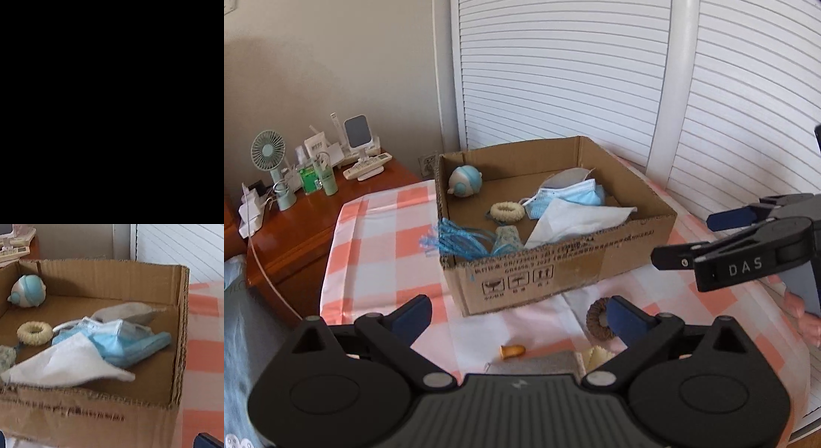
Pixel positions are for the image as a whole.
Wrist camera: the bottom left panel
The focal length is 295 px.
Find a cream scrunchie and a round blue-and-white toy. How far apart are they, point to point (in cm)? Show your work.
Cream scrunchie: at (34, 333), depth ≈ 35.5 cm
Round blue-and-white toy: at (30, 292), depth ≈ 38.4 cm
Offset across the image ≈ 6.2 cm
Depth offset = 38.4 − 35.5 = 2.9 cm
Straight-line distance = √(offset across the image² + depth offset²) = √(6.2² + 2.9²) = 6.8 cm
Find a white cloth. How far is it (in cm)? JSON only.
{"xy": [67, 365], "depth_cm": 25.2}
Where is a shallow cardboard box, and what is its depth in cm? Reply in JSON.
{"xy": [71, 422], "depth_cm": 22.1}
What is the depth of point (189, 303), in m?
0.417
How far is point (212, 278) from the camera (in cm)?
56.0
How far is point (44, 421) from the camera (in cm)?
22.9
